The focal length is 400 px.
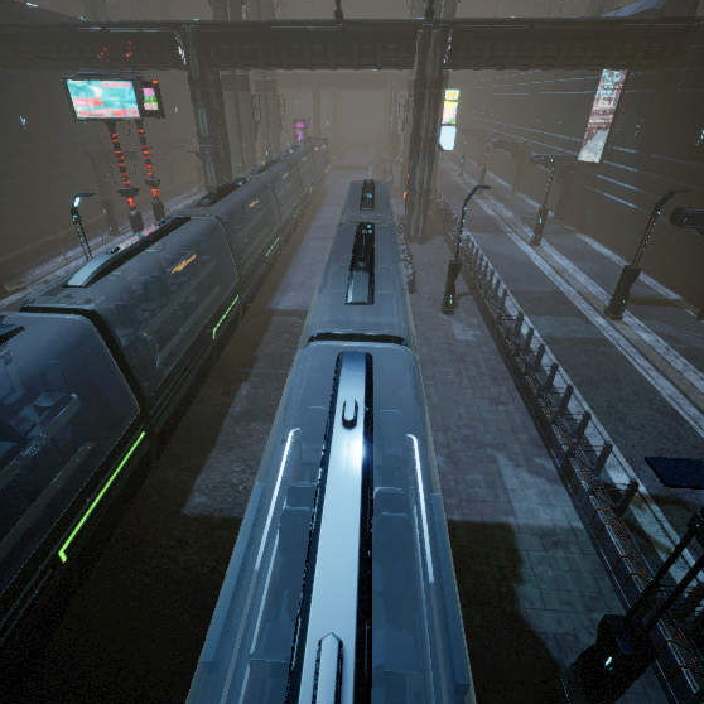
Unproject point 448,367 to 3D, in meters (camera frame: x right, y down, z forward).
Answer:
(3.63, 0.58, 15.38)

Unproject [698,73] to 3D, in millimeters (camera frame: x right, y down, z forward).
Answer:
(17201, -13862, 20301)

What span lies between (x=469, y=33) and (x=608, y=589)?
2516cm

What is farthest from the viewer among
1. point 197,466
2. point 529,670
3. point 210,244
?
point 210,244

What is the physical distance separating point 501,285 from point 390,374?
16642mm

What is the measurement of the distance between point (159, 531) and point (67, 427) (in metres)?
3.60

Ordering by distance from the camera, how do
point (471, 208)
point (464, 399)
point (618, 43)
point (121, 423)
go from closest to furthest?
point (121, 423) → point (464, 399) → point (618, 43) → point (471, 208)

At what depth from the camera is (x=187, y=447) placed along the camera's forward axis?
13.2 metres

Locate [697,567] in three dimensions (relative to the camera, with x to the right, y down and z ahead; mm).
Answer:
(3750, 2335, 4533)

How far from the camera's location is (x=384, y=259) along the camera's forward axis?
13747 millimetres

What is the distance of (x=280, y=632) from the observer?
450cm

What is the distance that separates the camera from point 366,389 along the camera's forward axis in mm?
5669

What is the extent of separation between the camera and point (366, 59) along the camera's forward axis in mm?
22395

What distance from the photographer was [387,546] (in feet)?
17.0

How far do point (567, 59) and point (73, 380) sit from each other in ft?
91.0

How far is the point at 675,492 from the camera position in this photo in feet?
35.3

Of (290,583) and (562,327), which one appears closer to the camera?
(290,583)

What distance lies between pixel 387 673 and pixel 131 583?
328 inches

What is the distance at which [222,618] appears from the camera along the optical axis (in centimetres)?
382

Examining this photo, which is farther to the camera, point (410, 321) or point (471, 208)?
point (471, 208)

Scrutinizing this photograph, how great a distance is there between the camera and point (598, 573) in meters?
8.90

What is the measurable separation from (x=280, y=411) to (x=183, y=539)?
5.33m

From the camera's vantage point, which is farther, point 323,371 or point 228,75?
point 228,75
